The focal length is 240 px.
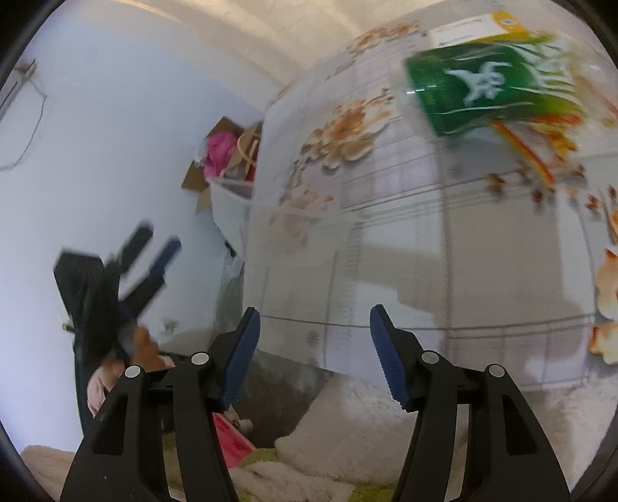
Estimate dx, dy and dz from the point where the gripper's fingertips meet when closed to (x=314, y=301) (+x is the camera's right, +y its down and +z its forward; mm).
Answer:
(-2, 4, 72)

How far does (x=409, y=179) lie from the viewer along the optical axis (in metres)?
0.172

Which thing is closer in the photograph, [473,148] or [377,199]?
[473,148]

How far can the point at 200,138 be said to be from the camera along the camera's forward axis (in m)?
1.197

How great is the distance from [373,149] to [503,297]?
0.173m

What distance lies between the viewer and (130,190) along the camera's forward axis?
1.038m

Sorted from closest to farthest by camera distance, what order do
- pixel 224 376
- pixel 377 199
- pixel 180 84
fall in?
pixel 224 376
pixel 377 199
pixel 180 84

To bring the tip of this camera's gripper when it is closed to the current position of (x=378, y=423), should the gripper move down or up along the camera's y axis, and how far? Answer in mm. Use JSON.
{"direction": "down", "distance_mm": 86}

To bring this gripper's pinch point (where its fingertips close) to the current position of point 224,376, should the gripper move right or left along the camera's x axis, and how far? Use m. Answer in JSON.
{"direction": "left", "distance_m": 0.032}

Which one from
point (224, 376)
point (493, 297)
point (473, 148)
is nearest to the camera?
point (224, 376)

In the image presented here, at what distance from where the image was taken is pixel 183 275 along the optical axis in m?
1.317

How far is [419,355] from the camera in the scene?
7.5 centimetres

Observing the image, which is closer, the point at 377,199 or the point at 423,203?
the point at 423,203

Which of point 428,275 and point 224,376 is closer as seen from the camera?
point 224,376

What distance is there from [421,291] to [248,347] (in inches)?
4.25

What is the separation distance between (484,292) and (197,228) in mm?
1532

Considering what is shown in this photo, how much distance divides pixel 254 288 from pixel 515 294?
25.6 cm

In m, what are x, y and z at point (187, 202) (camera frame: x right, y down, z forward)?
(-0.803, -0.323, 1.312)

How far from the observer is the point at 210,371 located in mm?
69

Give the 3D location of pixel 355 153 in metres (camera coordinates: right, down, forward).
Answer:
(0.041, -0.104, 0.227)

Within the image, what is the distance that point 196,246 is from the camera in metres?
1.375

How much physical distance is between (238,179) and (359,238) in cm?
107.2

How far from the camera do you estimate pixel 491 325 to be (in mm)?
101

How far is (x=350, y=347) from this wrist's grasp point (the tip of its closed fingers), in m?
0.052

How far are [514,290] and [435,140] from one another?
132mm

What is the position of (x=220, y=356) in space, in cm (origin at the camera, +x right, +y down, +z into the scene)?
(-3.5, 3.8, 7.7)

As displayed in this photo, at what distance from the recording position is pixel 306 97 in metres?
0.377
